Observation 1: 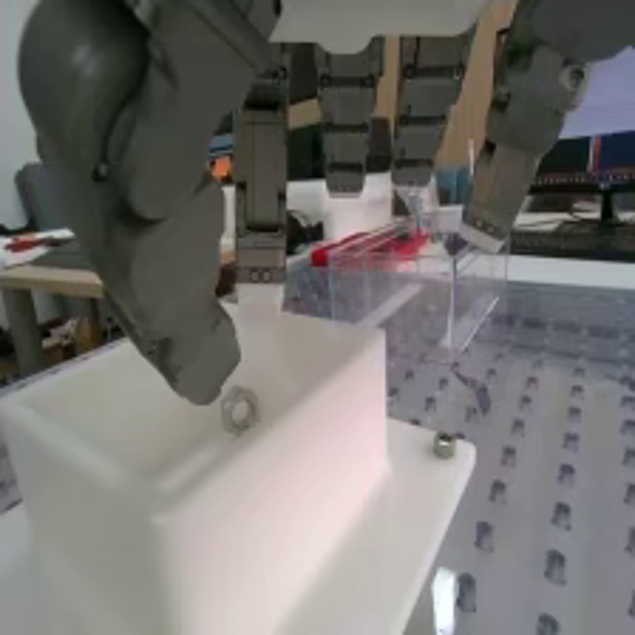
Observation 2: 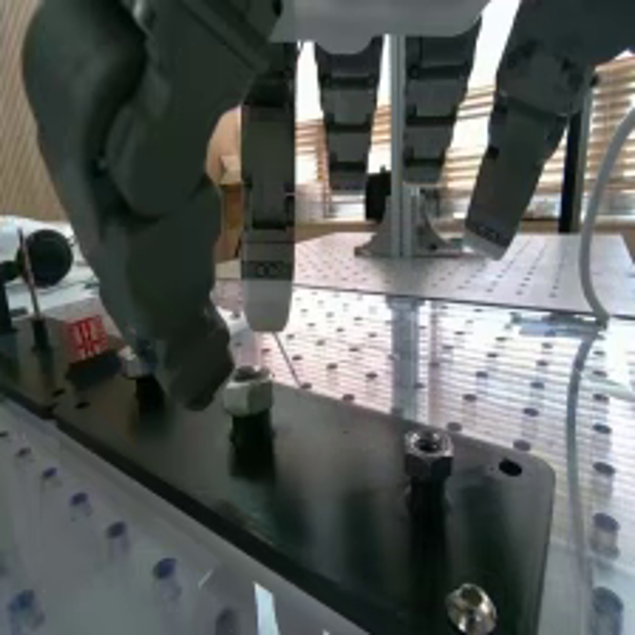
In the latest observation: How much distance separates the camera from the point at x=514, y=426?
roughly 0.153 metres
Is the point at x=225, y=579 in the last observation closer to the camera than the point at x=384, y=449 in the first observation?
yes
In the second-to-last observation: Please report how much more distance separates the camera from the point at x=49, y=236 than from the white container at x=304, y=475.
roughly 1.228 metres
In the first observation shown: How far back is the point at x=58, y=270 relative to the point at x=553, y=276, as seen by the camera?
roughly 0.330 metres
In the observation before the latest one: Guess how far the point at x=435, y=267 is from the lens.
roughly 0.265 metres
